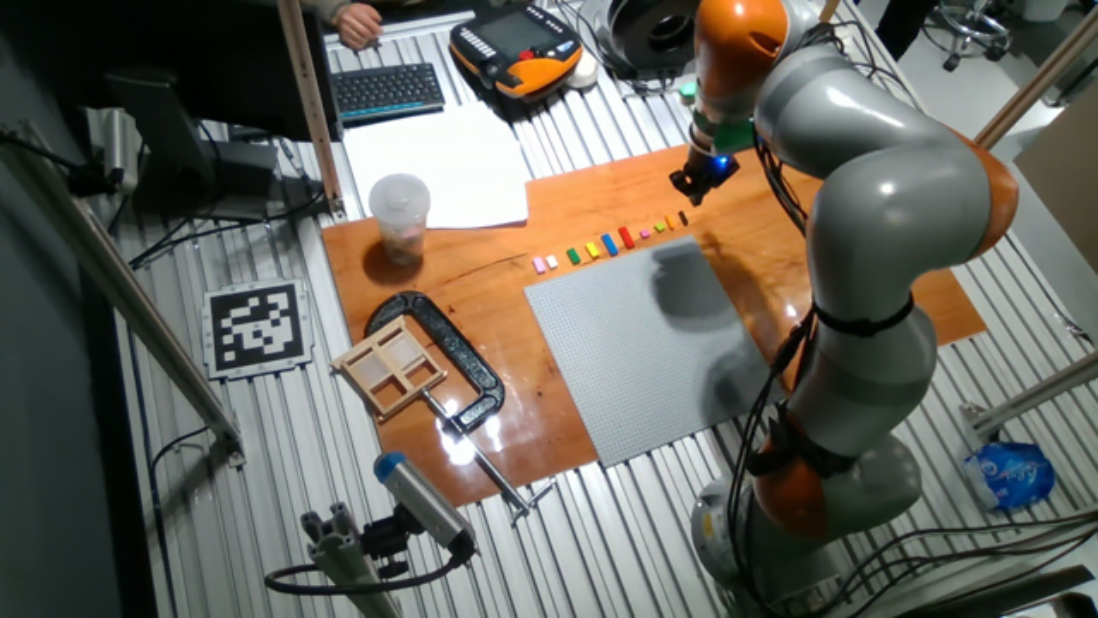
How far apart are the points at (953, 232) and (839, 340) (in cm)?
16.8
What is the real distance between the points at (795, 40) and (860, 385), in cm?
48.3
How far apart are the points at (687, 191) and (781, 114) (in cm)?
42.7
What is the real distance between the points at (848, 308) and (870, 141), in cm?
19.7
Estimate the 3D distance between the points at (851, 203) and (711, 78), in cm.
40.3
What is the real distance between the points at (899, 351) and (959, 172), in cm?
19.5
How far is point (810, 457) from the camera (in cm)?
92.8
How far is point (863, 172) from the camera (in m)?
0.780
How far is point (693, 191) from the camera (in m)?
1.359
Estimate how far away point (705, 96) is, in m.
1.144
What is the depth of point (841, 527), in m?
0.955
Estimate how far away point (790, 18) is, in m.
1.041
